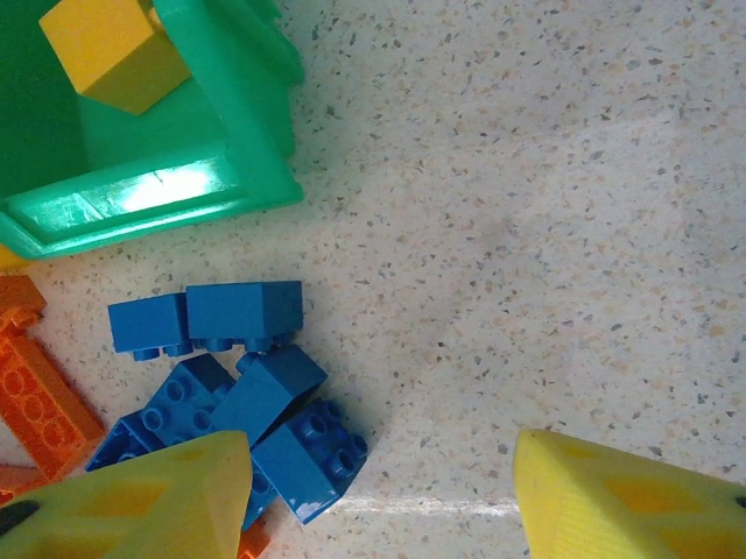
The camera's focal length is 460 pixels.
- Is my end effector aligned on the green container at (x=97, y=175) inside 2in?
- no
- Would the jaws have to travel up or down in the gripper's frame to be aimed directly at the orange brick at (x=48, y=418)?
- To aim directly at the orange brick at (x=48, y=418), the end effector must shift, in its own frame, down.
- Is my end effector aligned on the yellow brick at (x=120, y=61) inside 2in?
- no
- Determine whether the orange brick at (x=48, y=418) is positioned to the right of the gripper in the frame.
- no
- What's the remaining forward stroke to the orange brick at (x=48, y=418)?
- Close to 3.6in.
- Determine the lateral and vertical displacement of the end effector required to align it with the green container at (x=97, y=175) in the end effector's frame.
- Move the gripper 3.8in to the left and 1.5in up.
